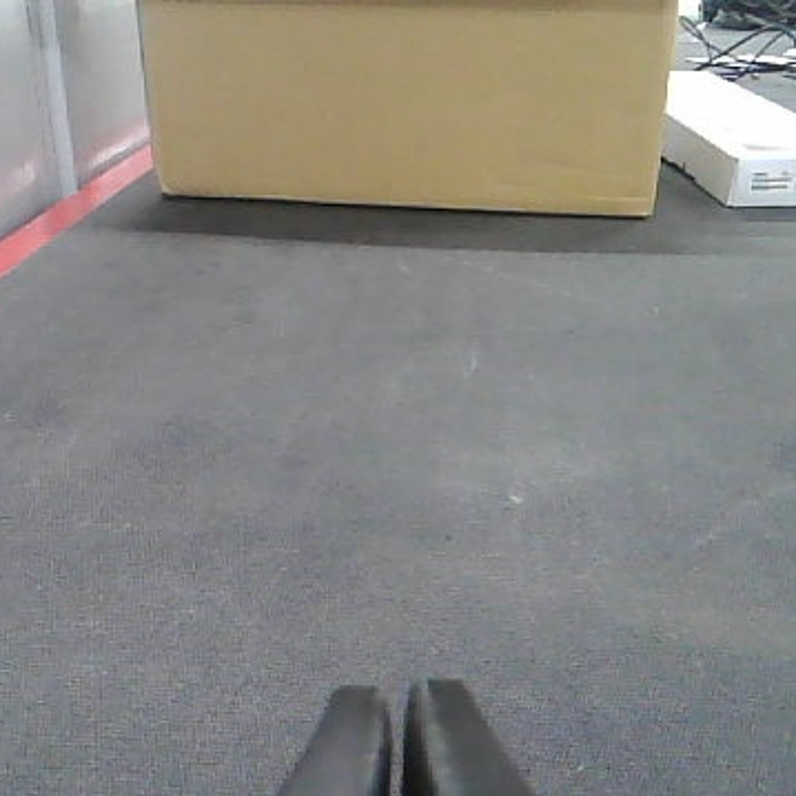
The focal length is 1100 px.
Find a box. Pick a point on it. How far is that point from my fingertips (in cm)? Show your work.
Where the fingertips would meet: at (405, 754), depth ~ 12.0 cm
Box: at (488, 105), depth ~ 95.5 cm
Ahead = object depth - fingertip depth = 95.5 - 12.0 = 83.5 cm
Right of the fingertips ~ 7.4 cm
Down from the fingertips ~ -35.5 cm
Straight-line distance = sqrt(ahead**2 + right**2 + down**2) = sqrt(83.5**2 + 7.4**2 + (-35.5)**2) = 91.0 cm
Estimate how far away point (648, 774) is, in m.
0.346
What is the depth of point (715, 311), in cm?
76.0
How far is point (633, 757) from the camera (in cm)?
35.4
